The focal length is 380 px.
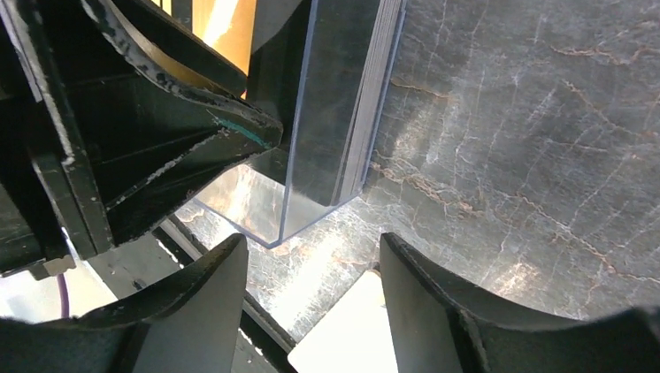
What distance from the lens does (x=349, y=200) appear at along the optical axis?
0.182 metres

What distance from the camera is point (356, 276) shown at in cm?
19.8

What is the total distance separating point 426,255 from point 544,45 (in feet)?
0.305

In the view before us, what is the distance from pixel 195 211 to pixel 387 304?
0.569ft

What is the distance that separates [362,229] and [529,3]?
11.2cm

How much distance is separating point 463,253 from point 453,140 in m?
0.048

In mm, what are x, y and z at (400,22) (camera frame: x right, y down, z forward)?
(28, -64, 153)

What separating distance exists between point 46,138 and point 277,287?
0.172m

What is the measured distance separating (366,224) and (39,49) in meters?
0.145

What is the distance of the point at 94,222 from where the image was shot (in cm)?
10.5

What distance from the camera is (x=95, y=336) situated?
4.6 centimetres

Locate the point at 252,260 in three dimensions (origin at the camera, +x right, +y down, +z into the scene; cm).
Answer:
(-5.0, 4.7, 24.1)

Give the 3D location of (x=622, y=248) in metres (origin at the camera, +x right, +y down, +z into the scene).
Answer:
(0.099, 0.021, 0.132)

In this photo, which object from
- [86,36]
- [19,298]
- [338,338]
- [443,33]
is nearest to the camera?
[86,36]

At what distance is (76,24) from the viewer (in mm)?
79

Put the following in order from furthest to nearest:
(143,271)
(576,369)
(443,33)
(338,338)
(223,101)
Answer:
1. (143,271)
2. (338,338)
3. (443,33)
4. (223,101)
5. (576,369)

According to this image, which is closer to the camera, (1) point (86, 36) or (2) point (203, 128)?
(1) point (86, 36)

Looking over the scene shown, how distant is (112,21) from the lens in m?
0.073

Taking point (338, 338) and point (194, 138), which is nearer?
point (194, 138)

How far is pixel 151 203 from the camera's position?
128mm

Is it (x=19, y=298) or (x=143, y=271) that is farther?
(x=19, y=298)

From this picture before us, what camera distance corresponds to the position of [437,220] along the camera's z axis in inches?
6.51

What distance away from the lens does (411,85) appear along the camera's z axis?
0.156 m
